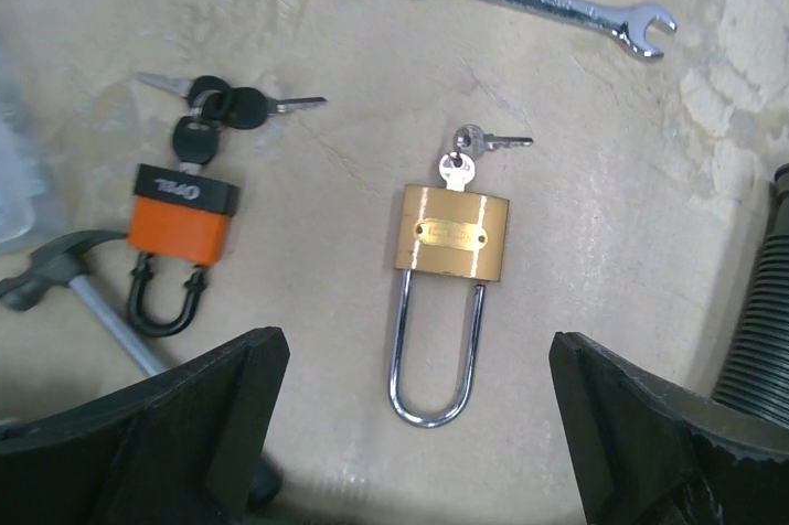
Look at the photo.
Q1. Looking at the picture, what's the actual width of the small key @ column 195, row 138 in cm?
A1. 2.4

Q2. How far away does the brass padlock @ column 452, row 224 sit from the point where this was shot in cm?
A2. 25.0

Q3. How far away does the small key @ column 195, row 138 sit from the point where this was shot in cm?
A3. 23.8

